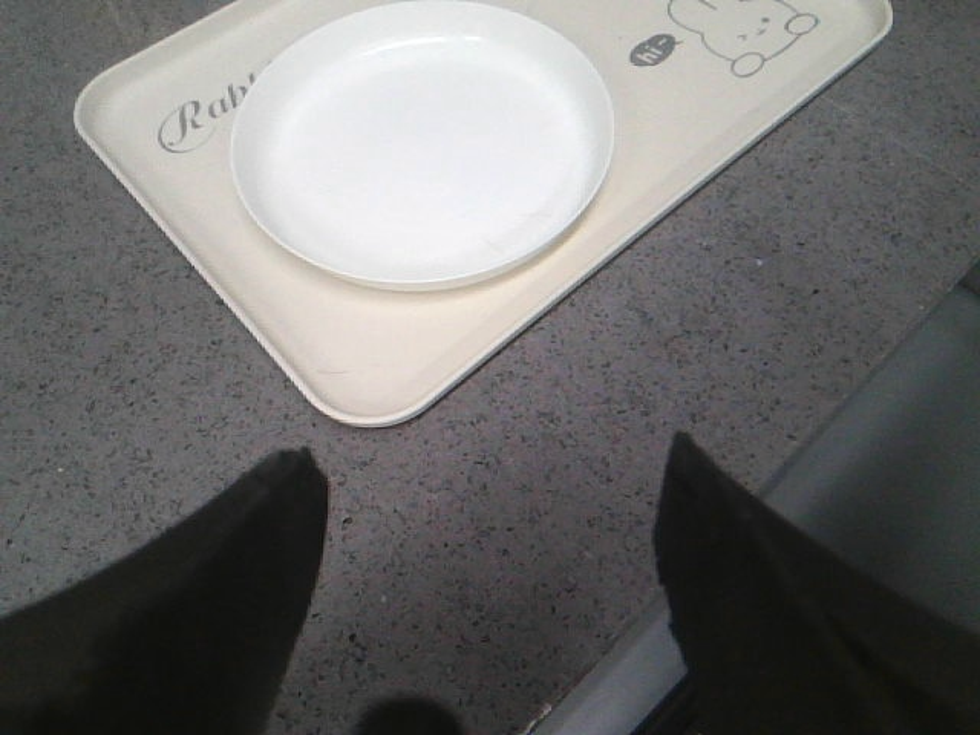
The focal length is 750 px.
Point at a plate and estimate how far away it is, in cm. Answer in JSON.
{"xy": [423, 141], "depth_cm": 38.0}
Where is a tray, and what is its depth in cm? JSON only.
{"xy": [702, 77], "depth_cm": 40.0}
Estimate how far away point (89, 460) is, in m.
0.305
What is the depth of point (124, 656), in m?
0.067
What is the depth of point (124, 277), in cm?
35.0
